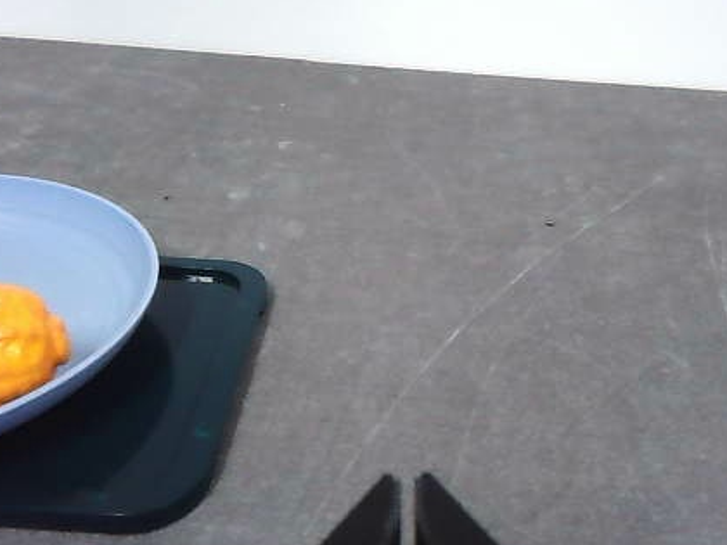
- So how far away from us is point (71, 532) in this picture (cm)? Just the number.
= 25.6
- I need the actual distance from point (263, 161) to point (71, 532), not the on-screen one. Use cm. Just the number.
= 31.0
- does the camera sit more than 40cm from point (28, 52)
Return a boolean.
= true
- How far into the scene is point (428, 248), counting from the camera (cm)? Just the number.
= 43.3
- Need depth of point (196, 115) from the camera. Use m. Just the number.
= 0.586
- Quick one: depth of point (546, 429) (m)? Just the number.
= 0.307
